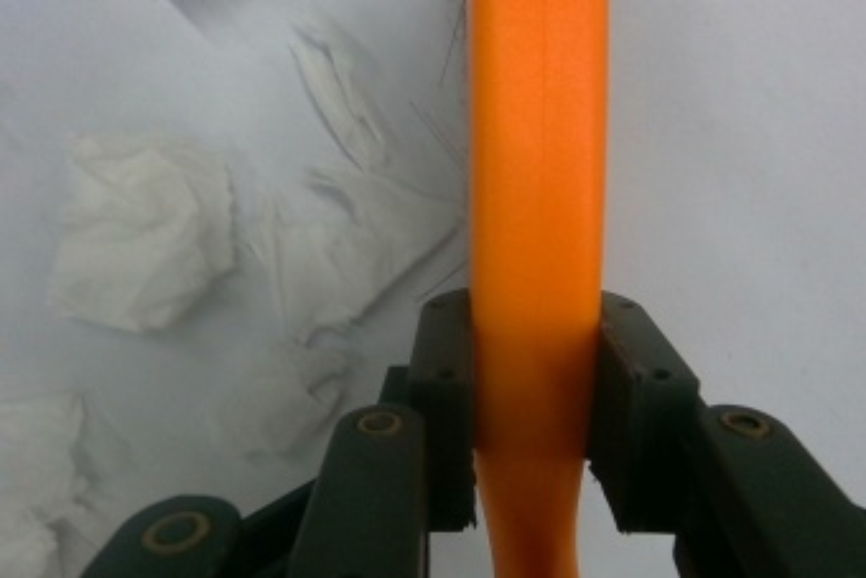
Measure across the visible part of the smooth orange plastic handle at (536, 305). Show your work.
True size ≈ 2.1 cm
Opposite edges: (472, 305), (599, 305)
Size in the image = 599 - 472 = 127 px
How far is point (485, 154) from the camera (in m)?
0.086
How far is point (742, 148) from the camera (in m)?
0.173
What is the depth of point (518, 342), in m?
0.090
